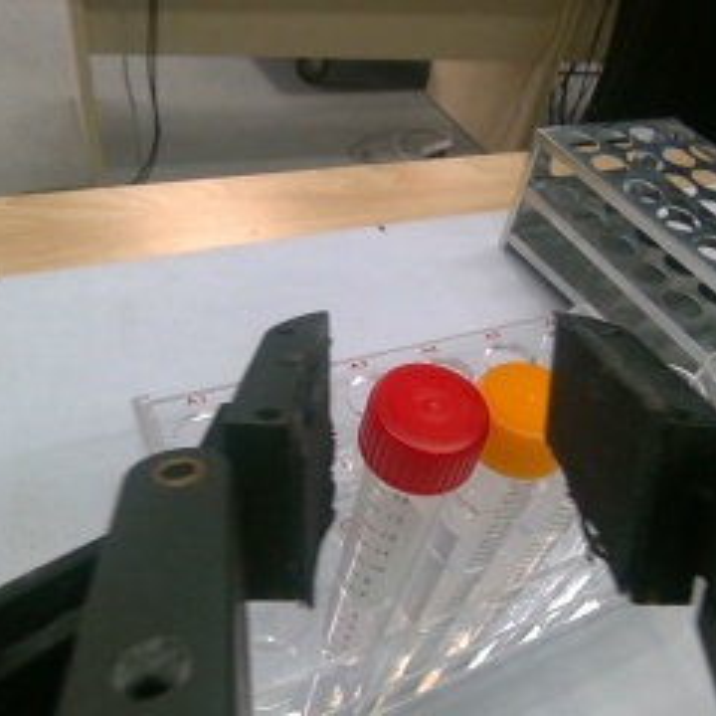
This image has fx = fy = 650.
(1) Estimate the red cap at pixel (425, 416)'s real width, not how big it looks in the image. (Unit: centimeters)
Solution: 1.9 centimeters
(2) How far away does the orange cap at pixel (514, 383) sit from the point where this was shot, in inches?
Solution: 4.8 inches
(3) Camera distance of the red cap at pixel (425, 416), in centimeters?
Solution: 10.5 centimeters
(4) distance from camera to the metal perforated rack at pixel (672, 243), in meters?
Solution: 0.272 meters
